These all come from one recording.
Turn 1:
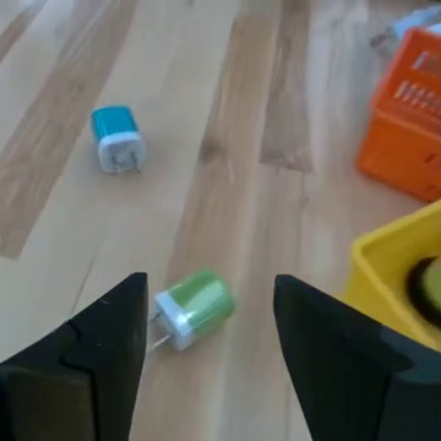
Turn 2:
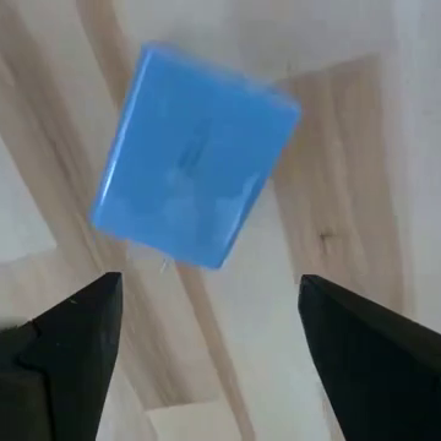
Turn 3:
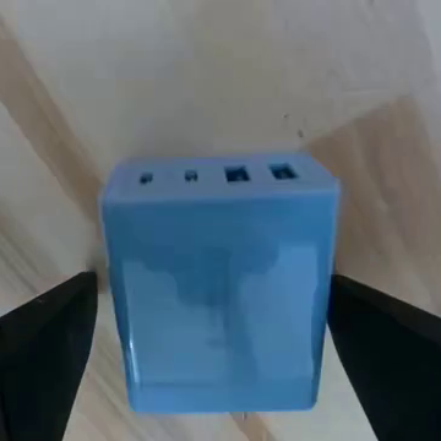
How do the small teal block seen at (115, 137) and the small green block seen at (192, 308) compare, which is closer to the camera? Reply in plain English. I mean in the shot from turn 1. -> Pretty sure it's the small green block.
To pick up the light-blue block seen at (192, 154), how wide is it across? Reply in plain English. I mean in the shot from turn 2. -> I'd say 1.6 inches.
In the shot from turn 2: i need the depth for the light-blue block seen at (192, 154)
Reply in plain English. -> Around 4.2 inches.
